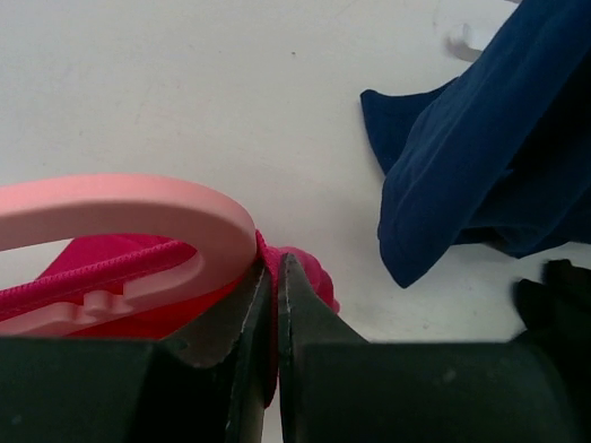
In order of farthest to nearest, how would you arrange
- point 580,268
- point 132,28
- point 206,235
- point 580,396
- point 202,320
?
point 132,28
point 580,268
point 580,396
point 206,235
point 202,320

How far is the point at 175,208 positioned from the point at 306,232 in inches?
13.49

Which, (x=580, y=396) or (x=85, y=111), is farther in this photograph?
(x=85, y=111)

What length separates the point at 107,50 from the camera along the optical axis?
0.539 meters

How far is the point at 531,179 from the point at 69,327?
218 mm

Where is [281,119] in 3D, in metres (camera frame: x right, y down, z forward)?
(-0.015, -0.114, 0.493)

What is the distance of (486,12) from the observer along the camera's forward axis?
0.529 metres

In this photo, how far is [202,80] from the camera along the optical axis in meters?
0.516

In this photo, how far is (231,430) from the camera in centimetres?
6.2

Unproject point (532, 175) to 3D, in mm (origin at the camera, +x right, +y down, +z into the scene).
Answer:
(120, -23, 221)

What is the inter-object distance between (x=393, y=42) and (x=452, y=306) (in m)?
0.314

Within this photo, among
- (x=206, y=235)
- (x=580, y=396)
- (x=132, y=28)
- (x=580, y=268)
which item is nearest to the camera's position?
(x=206, y=235)

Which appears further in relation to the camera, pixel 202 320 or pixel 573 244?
pixel 573 244

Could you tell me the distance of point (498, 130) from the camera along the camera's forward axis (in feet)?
0.583

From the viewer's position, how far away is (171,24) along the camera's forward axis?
21.59 inches

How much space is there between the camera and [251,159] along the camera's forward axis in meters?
0.477

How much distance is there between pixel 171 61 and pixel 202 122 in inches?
3.88

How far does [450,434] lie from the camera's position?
3.1 cm

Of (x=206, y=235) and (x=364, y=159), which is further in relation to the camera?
(x=364, y=159)

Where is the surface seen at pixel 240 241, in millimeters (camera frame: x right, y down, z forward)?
(-15, 5, 124)

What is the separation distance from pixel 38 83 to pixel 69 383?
1.973ft

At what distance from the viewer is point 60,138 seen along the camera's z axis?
49.8cm

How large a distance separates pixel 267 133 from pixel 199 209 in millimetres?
390
